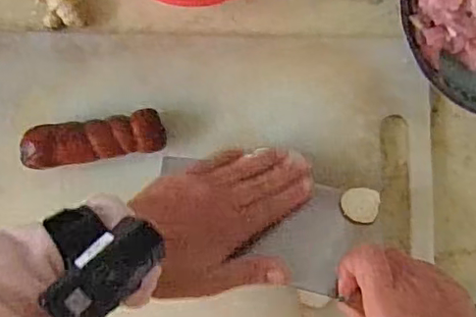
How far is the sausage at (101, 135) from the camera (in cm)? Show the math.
Opposite edges: (19, 152), (165, 129)
Actual span ≈ 13.0 cm
Span in pixels = √((165 − 19)² + (152 − 129)²) = 148 px
Focal length ≈ 570 px
Distance = focal length × actual span ÷ span in pixels = 570 × 13.0 ÷ 148 = 50.1 cm
